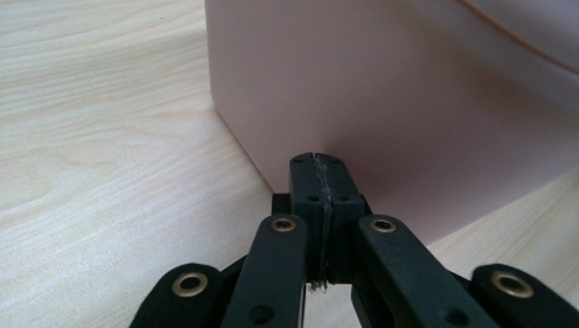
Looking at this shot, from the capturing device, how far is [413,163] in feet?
0.251

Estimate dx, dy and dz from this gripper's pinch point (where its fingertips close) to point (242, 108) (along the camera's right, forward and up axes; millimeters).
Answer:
(-34, 44, 37)

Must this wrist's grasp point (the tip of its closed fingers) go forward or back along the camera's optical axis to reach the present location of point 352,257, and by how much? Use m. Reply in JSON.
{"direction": "back", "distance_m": 0.034}

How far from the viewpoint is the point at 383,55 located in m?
0.068

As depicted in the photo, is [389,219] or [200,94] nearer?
[389,219]

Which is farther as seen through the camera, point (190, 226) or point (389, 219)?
point (190, 226)

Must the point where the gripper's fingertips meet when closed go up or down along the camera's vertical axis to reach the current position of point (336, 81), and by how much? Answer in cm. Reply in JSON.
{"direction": "up", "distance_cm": 3.0}

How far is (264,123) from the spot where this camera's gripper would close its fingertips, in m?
0.042

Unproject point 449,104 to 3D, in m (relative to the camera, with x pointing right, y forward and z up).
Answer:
(0.034, 0.062, 0.013)

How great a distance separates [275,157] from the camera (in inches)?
5.78

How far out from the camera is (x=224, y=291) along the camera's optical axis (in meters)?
0.061

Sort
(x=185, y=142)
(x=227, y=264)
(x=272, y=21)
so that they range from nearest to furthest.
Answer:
(x=272, y=21) → (x=227, y=264) → (x=185, y=142)

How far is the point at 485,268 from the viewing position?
0.061 m

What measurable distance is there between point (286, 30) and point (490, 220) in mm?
178

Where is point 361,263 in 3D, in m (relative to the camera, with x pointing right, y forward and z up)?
(0.018, 0.076, -0.025)

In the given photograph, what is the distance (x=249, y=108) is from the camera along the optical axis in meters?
0.147

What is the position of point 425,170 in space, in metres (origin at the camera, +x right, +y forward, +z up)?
(0.034, 0.075, -0.002)

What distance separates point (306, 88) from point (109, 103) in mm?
148

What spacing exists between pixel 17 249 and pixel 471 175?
17.8cm

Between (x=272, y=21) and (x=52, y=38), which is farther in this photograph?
(x=52, y=38)

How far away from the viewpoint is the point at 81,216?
142mm

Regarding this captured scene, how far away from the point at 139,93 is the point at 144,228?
94 mm

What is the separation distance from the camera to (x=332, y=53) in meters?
0.079

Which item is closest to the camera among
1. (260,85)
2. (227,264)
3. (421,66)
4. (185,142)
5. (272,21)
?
(421,66)

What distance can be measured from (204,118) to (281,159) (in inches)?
2.95

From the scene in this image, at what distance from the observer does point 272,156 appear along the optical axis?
0.150 meters

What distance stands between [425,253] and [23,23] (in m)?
0.284
